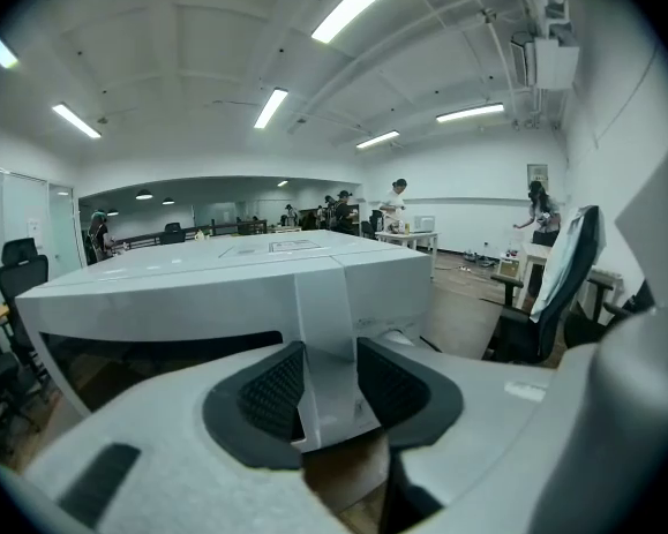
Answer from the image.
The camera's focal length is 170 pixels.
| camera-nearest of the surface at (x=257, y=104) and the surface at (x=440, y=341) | the surface at (x=440, y=341) |
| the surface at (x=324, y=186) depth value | 5.46 m |
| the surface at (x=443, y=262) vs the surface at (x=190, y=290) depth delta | 3.56 m |
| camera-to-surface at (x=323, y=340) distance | 0.10 m |
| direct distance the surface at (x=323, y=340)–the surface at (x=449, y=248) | 5.25 m |
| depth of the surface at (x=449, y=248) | 4.28 m |
